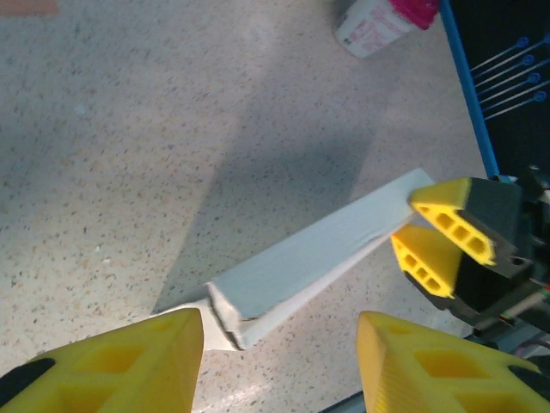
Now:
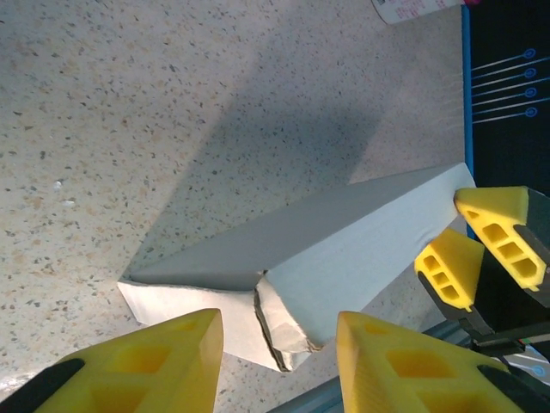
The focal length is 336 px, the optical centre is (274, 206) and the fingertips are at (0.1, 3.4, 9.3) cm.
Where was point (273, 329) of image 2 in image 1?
[225, 317]
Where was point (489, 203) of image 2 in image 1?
[435, 197]
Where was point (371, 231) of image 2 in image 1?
[307, 240]
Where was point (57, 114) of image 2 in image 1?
[91, 199]
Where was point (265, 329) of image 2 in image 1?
[221, 319]
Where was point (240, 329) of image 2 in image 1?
[208, 324]
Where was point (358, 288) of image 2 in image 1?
[291, 280]
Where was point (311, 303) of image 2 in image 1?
[246, 296]
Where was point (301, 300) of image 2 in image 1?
[237, 295]
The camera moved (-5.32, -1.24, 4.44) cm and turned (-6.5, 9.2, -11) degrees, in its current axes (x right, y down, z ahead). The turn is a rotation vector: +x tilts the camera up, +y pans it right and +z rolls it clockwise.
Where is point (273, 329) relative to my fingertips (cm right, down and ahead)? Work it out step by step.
Same point in image 1: (225, 317)
Lens distortion: small
With the camera's turn undone = (225, 317) rotated by (6.5, -9.2, 11) degrees = (153, 263)
Shift in x = 153 - 273 = -120 px
Pixels from centre = 153 - 274 = -121 px
Depth = (focal length · move right - pixels from centre · move ahead) / shift = (336 · (-5.32) - (-121) · 4.44) / (-120) = (-1787.52 - (-537.24)) / (-120) = -1250.28 / (-120) = 10.4 cm
Right of the camera = (x - centre x) · depth / focal length = (273 - 274) · 10.4 / 336 = 0.0 cm
Down from the camera = (y - centre y) · depth / focal length = (329 - 206) · 10.4 / 336 = 3.8 cm
Offset = (right, down, depth) - fingertips = (0.0, 3.8, 10.4) - (0.1, 3.4, 9.3) = (-0.1, 0.4, 1.1) cm
Is that point where the fingertips would close? maybe
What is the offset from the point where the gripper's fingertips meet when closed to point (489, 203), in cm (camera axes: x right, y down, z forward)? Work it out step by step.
Same point in image 1: (435, 197)
Lens distortion: small
With the camera's turn undone = (435, 197) rotated by (6.5, -9.2, 11) degrees = (376, 185)
Shift in x = 376 - 489 = -113 px
Pixels from centre = 376 - 274 = 102 px
Depth = (focal length · move right - pixels from centre · move ahead) / shift = (336 · (-5.32) - 102 · 4.44) / (-113) = (-1787.52 - 452.88) / (-113) = -2240.4 / (-113) = 19.8 cm
Right of the camera = (x - centre x) · depth / focal length = (489 - 274) · 19.8 / 336 = 12.7 cm
Down from the camera = (y - centre y) · depth / focal length = (203 - 206) · 19.8 / 336 = -0.2 cm
Offset = (right, down, depth) - fingertips = (12.7, -0.2, 19.8) - (0.1, 3.4, 9.3) = (12.6, -3.6, 10.5) cm
Is that point where the fingertips would close? no
